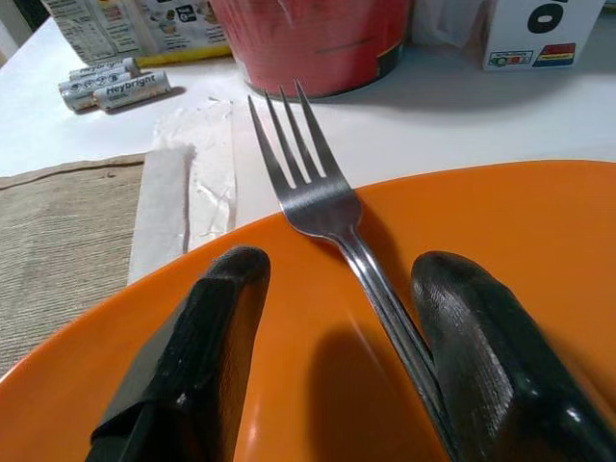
**Need the farther of pixel (x=503, y=61) and pixel (x=217, y=223) from the camera.**
pixel (x=503, y=61)

**which of pixel (x=320, y=231) and pixel (x=426, y=412) does the camera see from farther away**
pixel (x=320, y=231)

**How far does pixel (x=77, y=234) sit from pixel (x=503, y=61), in centimeters? Just the number.**
22.0

**How much larger is the depth of pixel (x=54, y=106) than that of pixel (x=361, y=59), in centimeters? Just the number.**
5.9

**Estimate the distance that separates pixel (x=320, y=231) and pixel (x=217, y=223). Measure in centimeters. Just the number.**
4.9

**Give me the depth of pixel (x=77, y=234). Measure in centimeters. Just the number.**
16.7

